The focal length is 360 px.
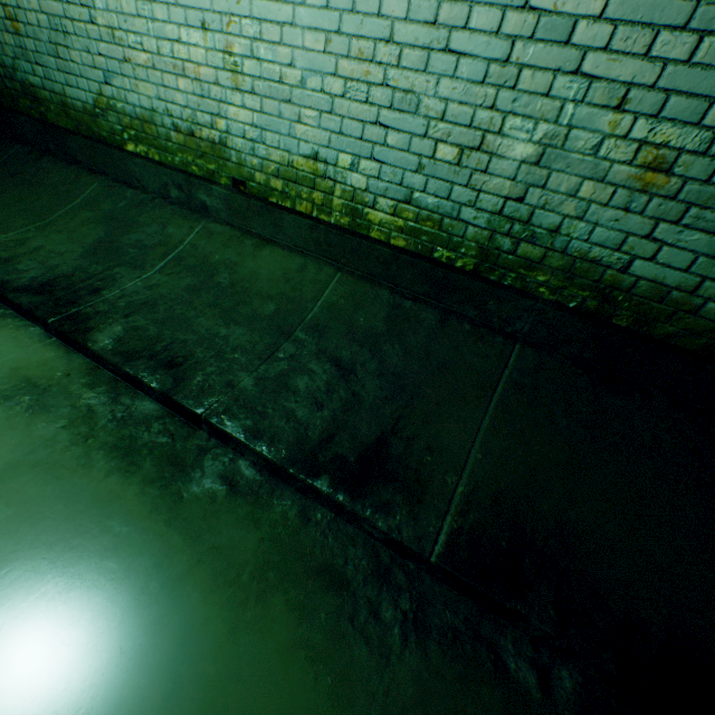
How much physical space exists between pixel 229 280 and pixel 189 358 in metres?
0.73

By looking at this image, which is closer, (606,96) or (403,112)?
(606,96)

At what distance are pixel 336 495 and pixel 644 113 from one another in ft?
7.06

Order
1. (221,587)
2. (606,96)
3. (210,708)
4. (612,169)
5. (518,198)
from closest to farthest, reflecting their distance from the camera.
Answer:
(210,708) < (221,587) < (606,96) < (612,169) < (518,198)

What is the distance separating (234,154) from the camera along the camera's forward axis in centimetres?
269

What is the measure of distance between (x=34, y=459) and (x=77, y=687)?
97 cm

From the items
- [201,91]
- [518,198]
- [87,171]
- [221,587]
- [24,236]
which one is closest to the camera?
[221,587]

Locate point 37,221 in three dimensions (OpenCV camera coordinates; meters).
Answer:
(-2.67, -1.13, 2.98)

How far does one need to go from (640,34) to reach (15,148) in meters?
5.11

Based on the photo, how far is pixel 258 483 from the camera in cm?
170

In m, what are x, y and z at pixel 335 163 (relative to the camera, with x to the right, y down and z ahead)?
(-0.14, -1.27, 2.34)

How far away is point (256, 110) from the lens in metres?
2.42

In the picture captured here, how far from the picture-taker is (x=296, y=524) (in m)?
1.58

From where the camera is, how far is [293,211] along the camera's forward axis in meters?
2.63

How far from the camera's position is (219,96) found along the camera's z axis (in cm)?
251

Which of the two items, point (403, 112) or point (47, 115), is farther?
point (47, 115)

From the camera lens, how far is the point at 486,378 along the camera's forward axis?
207cm

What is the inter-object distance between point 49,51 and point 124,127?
895 millimetres

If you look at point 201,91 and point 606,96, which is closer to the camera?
point 606,96

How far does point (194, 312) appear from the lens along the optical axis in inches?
93.6

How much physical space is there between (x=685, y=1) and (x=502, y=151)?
2.50 ft

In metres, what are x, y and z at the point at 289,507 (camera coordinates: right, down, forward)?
(-0.31, 0.69, 1.63)

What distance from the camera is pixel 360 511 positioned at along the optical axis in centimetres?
154
